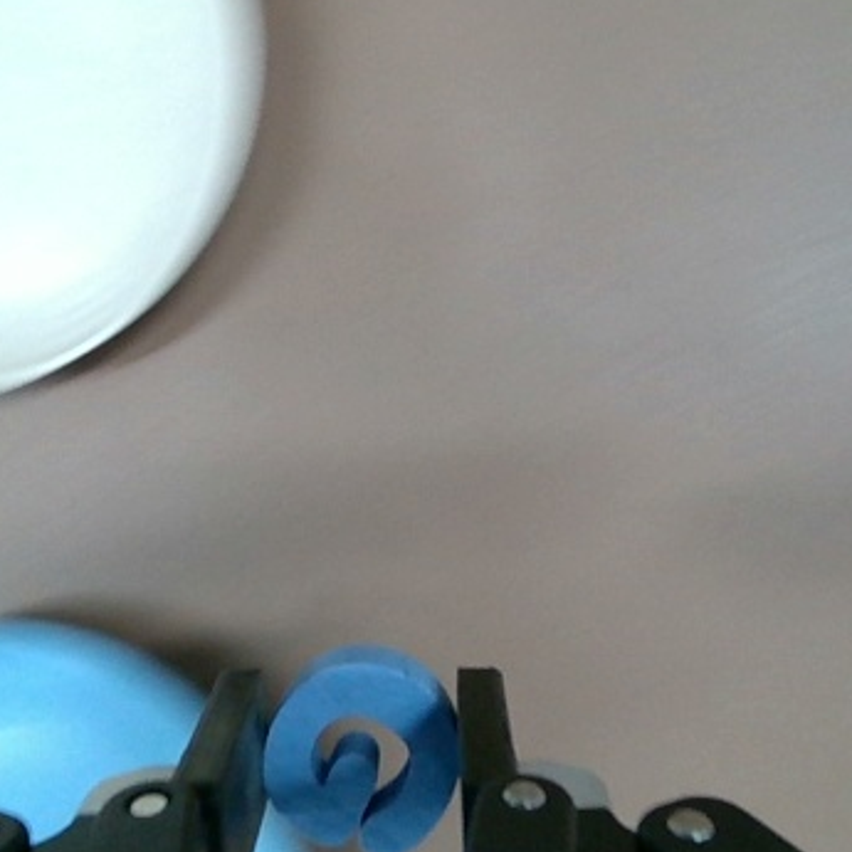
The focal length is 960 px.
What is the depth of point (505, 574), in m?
0.30
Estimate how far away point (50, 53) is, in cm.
31.9
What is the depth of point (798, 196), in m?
0.29
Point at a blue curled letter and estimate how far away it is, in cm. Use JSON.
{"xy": [359, 754], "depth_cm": 14.9}
